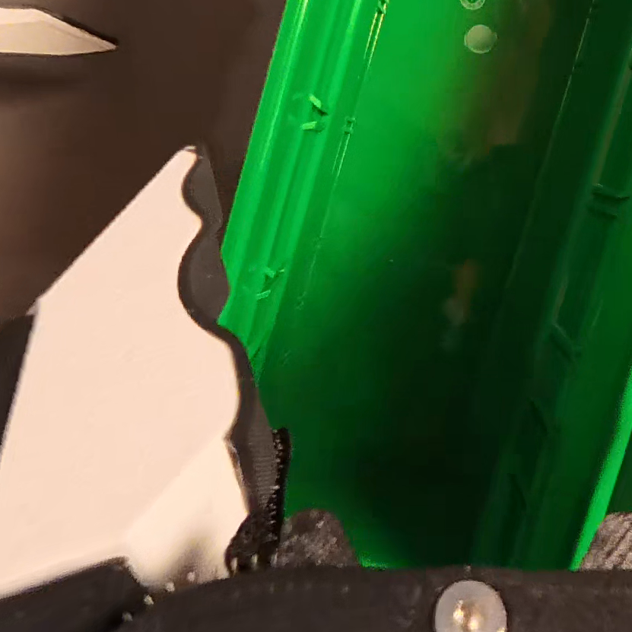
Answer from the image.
the long green bin near (492, 61) depth value ... 200 millimeters
farther of pixel (100, 263) and pixel (55, 268) ... pixel (55, 268)
range to pixel (153, 271) ... 101 millimeters
pixel (84, 284) distance from lens ... 101 millimeters
camera depth of pixel (560, 382) ... 174 millimeters
depth to pixel (500, 448) ... 213 millimeters
camera-to-pixel (85, 475) distance ... 77 millimeters
